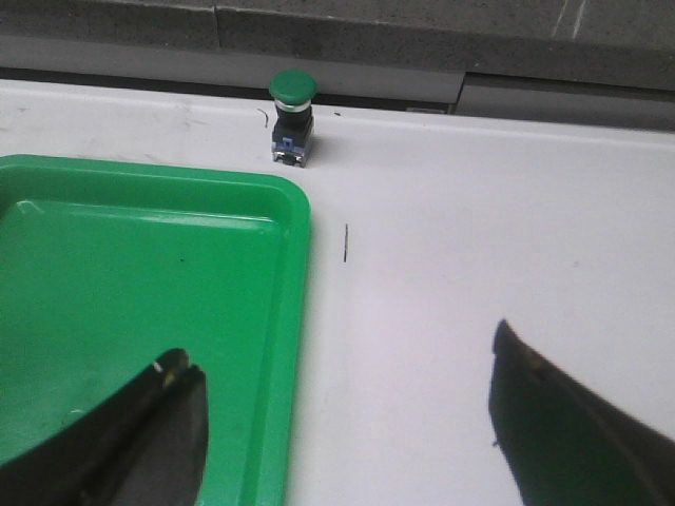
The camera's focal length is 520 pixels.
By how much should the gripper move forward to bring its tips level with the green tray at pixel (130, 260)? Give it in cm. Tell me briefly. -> Approx. 26.2 centimetres.
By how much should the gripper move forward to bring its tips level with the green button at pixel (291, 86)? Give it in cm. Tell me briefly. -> Approx. 33.2 centimetres.
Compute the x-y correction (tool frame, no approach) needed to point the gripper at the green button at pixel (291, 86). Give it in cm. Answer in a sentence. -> Move 4.0 centimetres left and 4.0 centimetres up to align with the green button at pixel (291, 86).
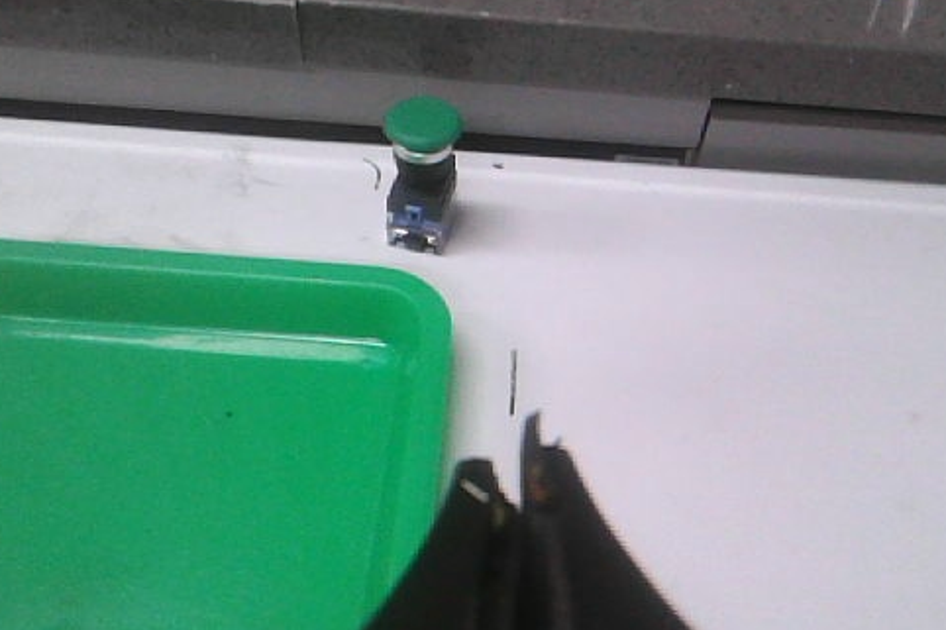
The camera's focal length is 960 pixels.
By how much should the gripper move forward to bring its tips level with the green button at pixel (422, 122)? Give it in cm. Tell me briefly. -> Approx. 35.9 centimetres.
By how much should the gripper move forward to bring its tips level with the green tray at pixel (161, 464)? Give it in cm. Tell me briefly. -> Approx. 25.2 centimetres.
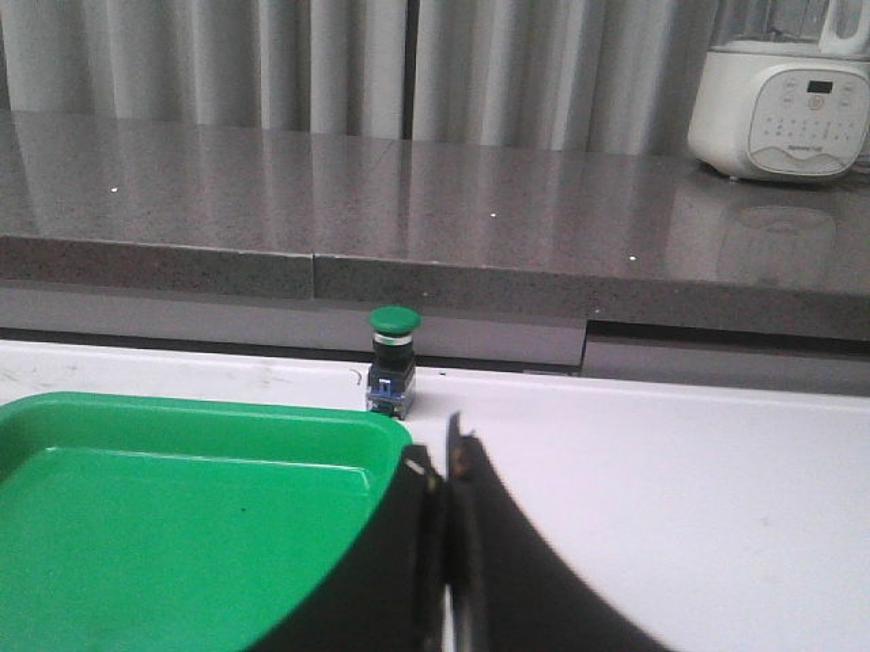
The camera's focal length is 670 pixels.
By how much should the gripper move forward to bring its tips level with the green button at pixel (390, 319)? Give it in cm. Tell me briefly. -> Approx. 34.2 centimetres.
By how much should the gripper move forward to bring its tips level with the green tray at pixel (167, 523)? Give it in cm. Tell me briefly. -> Approx. 21.1 centimetres.
